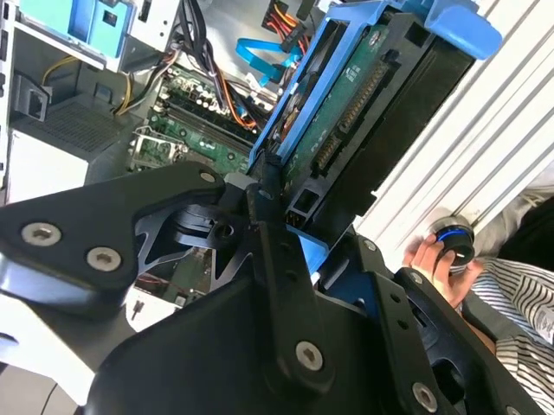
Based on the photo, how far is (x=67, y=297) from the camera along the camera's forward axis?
63 mm

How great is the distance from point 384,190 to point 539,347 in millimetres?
514

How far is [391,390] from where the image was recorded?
0.070m

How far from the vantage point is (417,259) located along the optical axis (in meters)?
0.537

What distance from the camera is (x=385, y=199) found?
537 mm

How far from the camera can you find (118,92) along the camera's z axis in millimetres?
471

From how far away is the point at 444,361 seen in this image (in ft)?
0.335

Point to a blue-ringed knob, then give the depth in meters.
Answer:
[455,239], 0.521 meters

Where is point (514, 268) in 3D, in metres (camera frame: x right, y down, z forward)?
(0.517, 0.138, 0.733)

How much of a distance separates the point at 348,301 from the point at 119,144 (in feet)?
1.327

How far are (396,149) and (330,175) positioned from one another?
2.3 cm

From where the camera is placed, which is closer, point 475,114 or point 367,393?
point 367,393

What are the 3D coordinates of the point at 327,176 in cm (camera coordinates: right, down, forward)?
(1.8, -1.0, 11.8)

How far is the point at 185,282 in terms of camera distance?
49.4 cm

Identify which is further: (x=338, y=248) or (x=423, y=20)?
(x=338, y=248)

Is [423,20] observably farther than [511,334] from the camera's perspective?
No

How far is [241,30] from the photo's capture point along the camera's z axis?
43.0 centimetres

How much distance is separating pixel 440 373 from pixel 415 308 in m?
0.021
